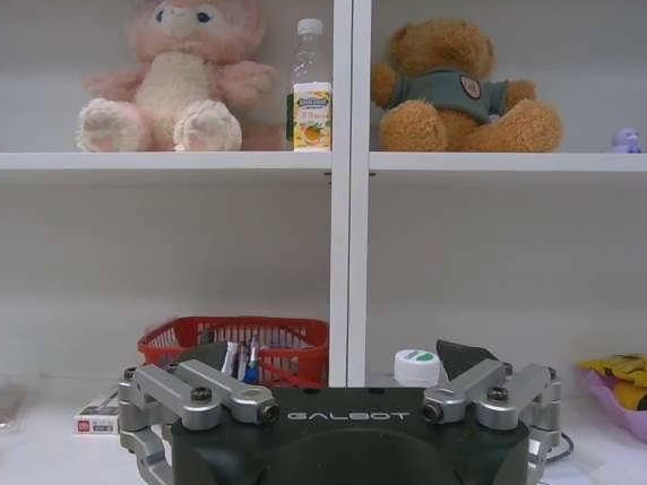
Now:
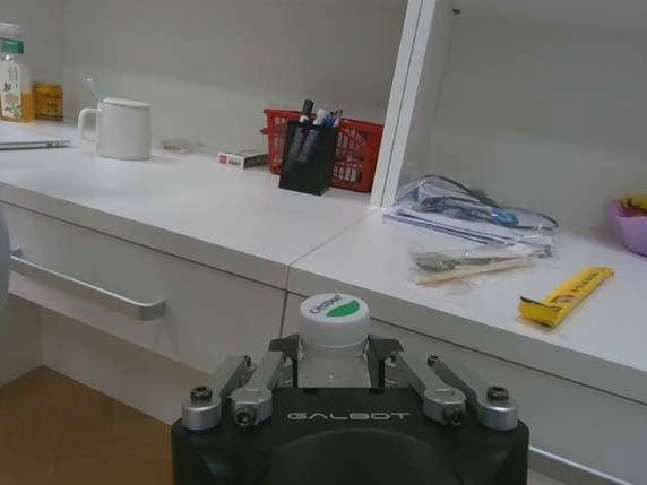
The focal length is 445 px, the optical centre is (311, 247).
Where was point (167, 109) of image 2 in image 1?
out of view
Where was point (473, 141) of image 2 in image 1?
[412, 322]
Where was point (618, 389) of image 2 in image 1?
out of view
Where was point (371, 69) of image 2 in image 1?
[270, 253]
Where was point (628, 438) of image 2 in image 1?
out of view
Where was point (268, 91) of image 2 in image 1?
[135, 293]
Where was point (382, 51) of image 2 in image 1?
[280, 230]
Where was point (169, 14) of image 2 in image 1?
out of view
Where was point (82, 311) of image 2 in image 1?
out of view
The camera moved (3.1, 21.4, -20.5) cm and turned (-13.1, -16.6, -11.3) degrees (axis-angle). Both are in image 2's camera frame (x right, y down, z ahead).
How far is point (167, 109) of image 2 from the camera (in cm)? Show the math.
Match in image 1: out of view, so can't triangulate
Depth ≈ 109.5 cm
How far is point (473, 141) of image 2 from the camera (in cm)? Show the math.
Match in image 1: (412, 322)
Lens distortion: small
Corrected for the turn = (412, 322) rotated by (13.1, 16.6, 11.3) degrees = (549, 256)
Shift in y = 256 - 141 = 115 px
Pixels from centre = 256 - 247 = 9 px
Depth = (focal length * move down - pixels from centre * move ahead) / shift = (445 * 21.4 - 9 * (-20.5)) / 115 = (9523 - (-184.5)) / 115 = 9707.5 / 115 = 84.4 cm
